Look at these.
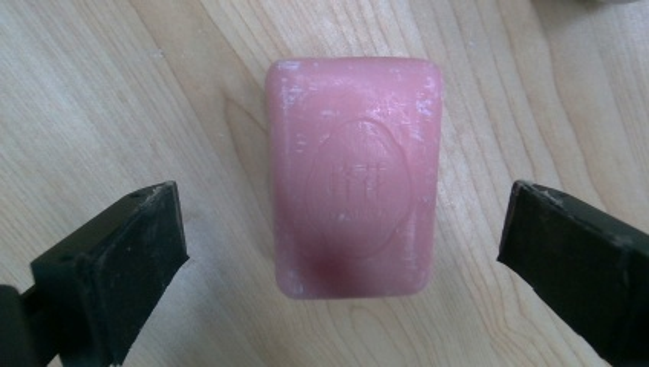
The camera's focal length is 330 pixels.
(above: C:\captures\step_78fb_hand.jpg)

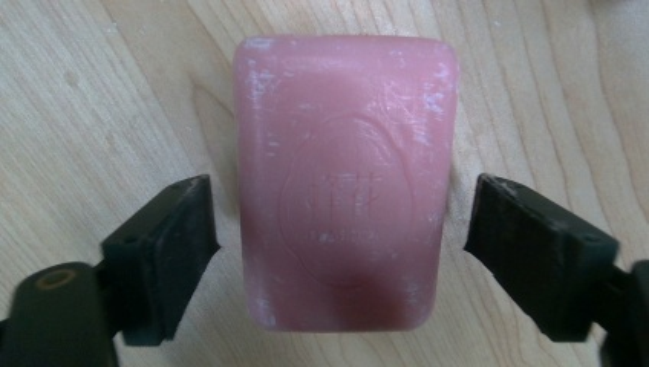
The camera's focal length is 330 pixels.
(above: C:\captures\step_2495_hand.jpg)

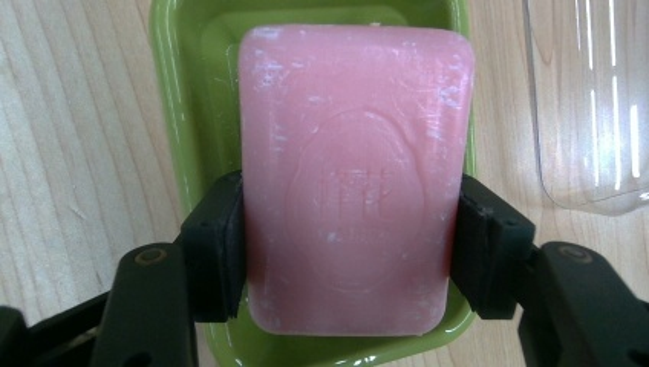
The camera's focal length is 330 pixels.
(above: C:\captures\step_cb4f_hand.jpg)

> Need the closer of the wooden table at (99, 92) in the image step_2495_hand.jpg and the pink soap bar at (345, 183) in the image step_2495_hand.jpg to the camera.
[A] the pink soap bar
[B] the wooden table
[A]
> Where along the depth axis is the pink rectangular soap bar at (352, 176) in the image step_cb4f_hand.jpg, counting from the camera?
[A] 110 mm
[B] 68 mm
[B]
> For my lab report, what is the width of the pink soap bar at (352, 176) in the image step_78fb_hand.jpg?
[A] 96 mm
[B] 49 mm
[B]
